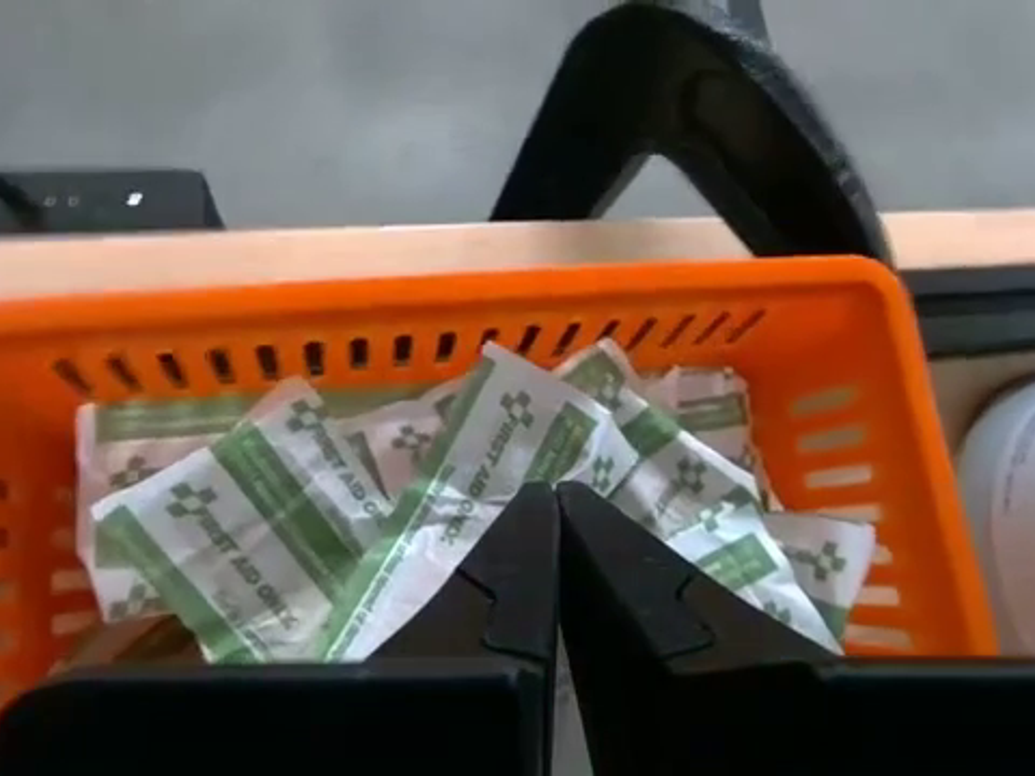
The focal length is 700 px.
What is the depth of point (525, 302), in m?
0.103
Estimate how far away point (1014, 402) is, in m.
0.170
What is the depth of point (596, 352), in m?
0.113
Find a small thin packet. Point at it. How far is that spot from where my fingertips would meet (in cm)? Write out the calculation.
Where the fingertips would meet: pixel (557, 509), depth ≈ 10.9 cm
Small thin packet: pixel (246, 529), depth ≈ 10.2 cm
Forward = object depth - fingertip depth = 10.2 - 10.9 = -0.7 cm
Right of the fingertips ≈ -4.6 cm
Down from the fingertips ≈ 0.2 cm
Distance = √(forward² + right² + down²) = √((-0.7)² + (-4.6)² + 0.2²) = 4.7 cm
